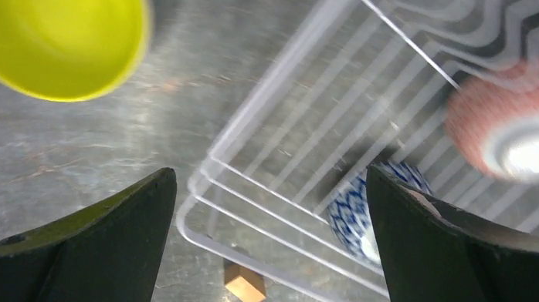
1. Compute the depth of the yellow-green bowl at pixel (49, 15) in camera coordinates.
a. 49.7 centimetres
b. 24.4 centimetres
b. 24.4 centimetres
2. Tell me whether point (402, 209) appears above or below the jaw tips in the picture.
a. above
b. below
b. below
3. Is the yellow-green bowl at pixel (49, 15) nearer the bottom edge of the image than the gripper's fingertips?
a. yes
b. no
b. no
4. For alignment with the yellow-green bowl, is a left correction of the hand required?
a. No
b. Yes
b. Yes
